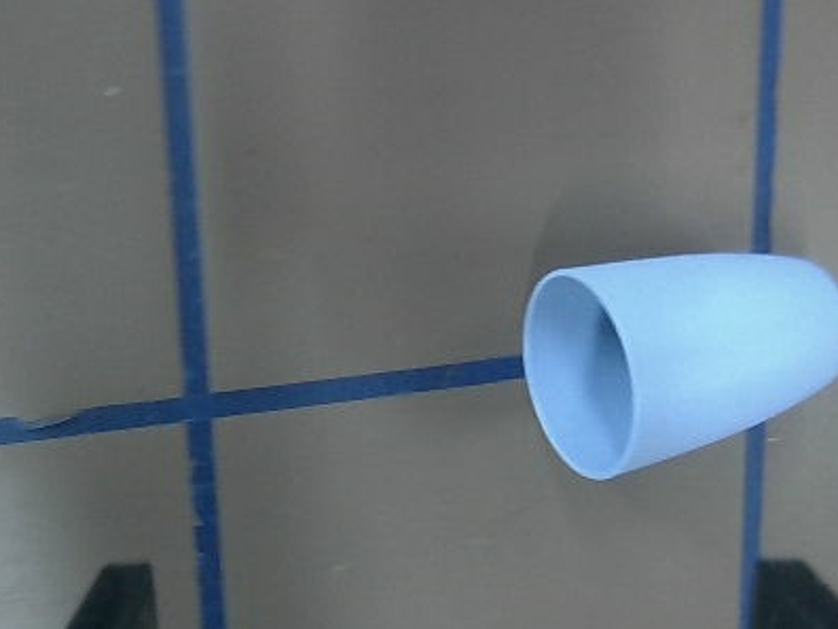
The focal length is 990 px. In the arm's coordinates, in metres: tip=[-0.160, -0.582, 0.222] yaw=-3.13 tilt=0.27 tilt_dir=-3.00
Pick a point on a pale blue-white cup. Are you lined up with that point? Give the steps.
Pale blue-white cup: pixel (654, 358)
Spot straight below the gripper: (262, 352)
Gap right in the picture ≈ 0.121 m
Gap up in the picture ≈ 0.003 m
Picture right, in the arm's axes = (cos(yaw), sin(yaw)) = (cos(-3.13), sin(-3.13)) = (-1.000, -0.012)
Picture up, in the arm's axes = (-sin(yaw), cos(yaw)) = (0.012, -1.000)
Move = gap right * picture right + gap up * picture up = 0.121 * (-1.000, -0.012) + 0.003 * (0.012, -1.000) = (-0.121, -0.004) m
Target = tip + move = (-0.160, -0.582) + (-0.121, -0.004) = (-0.281, -0.586) m
Length of the move = sqrt((-0.121)^2 + (-0.004)^2) = 0.121 m
Lined up (within 0.02 m)? 0.121 >= 0.02, so no
